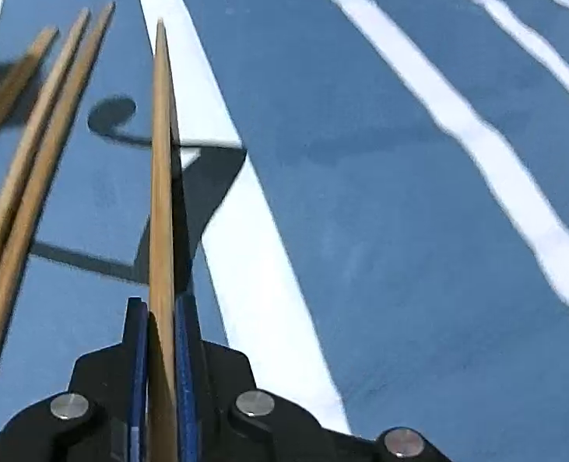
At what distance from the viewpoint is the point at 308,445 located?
0.075 meters

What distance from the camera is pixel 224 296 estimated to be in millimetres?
162

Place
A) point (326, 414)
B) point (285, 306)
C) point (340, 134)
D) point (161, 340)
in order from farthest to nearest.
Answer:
point (340, 134) → point (285, 306) → point (326, 414) → point (161, 340)

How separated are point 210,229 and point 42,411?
0.372ft

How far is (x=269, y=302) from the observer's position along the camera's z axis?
16.3 cm

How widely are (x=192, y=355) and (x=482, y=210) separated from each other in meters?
0.152

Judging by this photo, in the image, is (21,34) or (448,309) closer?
(448,309)

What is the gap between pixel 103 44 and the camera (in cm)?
25.3

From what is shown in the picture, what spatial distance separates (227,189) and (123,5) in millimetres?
183

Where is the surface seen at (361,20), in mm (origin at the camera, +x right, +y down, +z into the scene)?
(57, -136, 295)

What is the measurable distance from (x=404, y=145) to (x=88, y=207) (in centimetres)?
14.4

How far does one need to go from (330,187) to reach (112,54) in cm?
14.9

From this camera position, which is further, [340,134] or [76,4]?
[76,4]

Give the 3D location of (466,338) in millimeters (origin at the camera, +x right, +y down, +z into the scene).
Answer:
(67, 38, 161)

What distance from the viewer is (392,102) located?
0.791ft

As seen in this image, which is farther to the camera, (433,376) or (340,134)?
(340,134)

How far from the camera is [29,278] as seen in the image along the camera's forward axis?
0.155m

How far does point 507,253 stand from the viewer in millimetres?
186

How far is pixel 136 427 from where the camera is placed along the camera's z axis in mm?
76

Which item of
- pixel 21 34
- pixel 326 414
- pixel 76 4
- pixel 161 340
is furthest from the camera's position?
pixel 76 4

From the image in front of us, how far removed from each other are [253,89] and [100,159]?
0.086 meters

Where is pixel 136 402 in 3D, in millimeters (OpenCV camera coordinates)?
(-26, 32, 82)

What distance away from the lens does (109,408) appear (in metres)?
0.079
